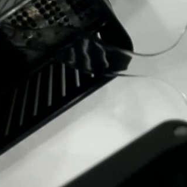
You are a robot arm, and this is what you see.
Query: I'd like to know which is nearer the camera: point (141, 124) or point (176, 180).
Result: point (176, 180)
Query: In this picture, how far from the camera is point (161, 14)?
Result: 332 millimetres
Query: What's the range from the camera to point (119, 87)?
Result: 356 millimetres
Query: How far does point (181, 24) lie from the point of view of this shot?
Result: 337 millimetres
